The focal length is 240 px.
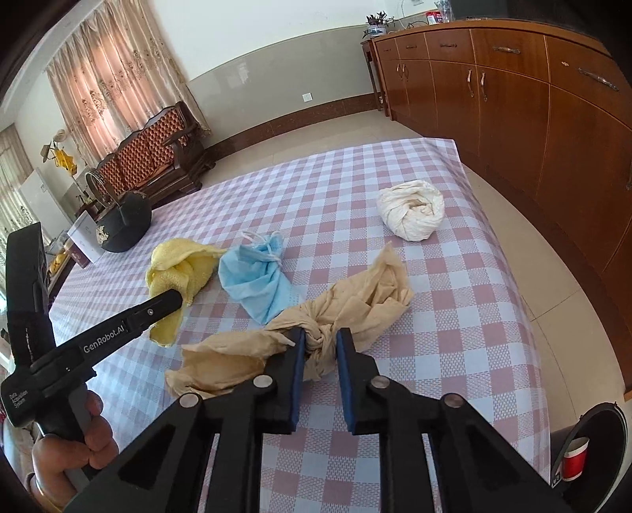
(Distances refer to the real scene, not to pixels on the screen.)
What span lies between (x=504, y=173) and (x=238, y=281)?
3.529 feet

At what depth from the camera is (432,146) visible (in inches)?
11.17

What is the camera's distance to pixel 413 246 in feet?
0.574

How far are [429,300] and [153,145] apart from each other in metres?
2.778

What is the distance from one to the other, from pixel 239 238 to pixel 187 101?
2.524m

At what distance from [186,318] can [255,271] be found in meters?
0.094

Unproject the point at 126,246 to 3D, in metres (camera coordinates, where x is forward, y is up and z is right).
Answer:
(0.369, 0.050, -0.382)

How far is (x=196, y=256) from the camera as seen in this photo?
194 mm

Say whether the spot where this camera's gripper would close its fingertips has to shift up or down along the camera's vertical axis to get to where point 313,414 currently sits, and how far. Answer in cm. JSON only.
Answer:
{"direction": "down", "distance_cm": 4.3}

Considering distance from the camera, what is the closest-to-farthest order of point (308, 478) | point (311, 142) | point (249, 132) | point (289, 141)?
1. point (308, 478)
2. point (311, 142)
3. point (289, 141)
4. point (249, 132)

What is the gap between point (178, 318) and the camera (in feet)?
0.584

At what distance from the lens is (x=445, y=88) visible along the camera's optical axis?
820mm

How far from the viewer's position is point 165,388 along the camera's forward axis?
0.505 ft

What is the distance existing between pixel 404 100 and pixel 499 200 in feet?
3.475

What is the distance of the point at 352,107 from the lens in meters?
2.050

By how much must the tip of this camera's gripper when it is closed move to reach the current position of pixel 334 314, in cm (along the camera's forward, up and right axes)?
(0.1, 1.3, 0.8)

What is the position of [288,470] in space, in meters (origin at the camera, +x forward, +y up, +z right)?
(0.098, -0.108, -0.016)

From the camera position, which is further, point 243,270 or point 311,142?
point 311,142

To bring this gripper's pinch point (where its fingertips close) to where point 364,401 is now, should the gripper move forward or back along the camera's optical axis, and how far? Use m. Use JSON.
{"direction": "back", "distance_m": 0.058}

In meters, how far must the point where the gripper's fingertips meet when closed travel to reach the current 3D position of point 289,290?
0.052

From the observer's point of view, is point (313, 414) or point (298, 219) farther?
point (298, 219)

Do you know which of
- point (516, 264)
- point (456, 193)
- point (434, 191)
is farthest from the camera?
point (516, 264)

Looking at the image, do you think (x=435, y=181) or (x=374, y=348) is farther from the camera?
(x=435, y=181)

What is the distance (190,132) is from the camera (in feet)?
5.980

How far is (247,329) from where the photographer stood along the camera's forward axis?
17.1cm

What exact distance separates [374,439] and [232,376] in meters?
0.078

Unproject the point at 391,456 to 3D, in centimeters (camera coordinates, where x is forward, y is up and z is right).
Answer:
(4.6, -4.7, 1.8)
